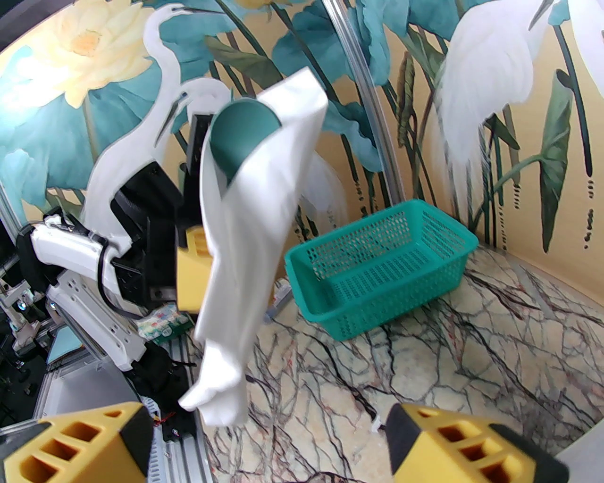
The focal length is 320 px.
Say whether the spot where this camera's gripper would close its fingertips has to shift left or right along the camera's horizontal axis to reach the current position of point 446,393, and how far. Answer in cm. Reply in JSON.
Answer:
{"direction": "right", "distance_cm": 25.5}

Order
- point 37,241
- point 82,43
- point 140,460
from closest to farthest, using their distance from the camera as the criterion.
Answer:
point 140,460
point 37,241
point 82,43

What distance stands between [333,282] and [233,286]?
602mm

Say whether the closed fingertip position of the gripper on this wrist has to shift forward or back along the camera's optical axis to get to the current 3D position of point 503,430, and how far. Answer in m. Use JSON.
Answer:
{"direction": "back", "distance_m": 0.037}

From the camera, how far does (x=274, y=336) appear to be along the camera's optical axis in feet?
2.116

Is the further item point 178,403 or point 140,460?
point 178,403

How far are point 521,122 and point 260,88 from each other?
0.596m

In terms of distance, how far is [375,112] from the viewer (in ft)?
2.600

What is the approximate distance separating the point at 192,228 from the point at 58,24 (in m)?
0.779

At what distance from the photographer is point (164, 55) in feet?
2.009

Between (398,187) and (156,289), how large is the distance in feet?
2.754

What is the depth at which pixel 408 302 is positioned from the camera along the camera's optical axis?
0.526 metres

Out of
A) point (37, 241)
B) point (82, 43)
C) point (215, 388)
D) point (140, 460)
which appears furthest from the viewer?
point (82, 43)

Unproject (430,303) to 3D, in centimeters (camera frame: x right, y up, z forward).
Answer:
(30.0, -11.4, 54.4)

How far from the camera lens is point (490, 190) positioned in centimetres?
55.2

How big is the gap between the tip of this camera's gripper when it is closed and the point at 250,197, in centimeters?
9.0

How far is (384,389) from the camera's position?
43.5 centimetres

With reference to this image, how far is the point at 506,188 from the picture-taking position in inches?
19.84

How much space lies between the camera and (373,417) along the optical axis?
400 mm

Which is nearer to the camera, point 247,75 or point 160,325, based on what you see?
point 247,75

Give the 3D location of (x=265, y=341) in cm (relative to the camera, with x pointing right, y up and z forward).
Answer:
(-1.6, -20.1, 63.7)

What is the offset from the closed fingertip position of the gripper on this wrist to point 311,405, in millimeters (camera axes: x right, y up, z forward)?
(60, -212, 373)

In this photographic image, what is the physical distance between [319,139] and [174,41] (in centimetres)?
45.7

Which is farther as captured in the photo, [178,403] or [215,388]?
[178,403]

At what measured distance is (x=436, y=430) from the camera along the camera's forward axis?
2.51 inches

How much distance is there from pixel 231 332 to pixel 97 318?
16.18 inches

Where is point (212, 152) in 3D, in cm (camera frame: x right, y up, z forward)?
(-3.2, 4.8, 16.0)
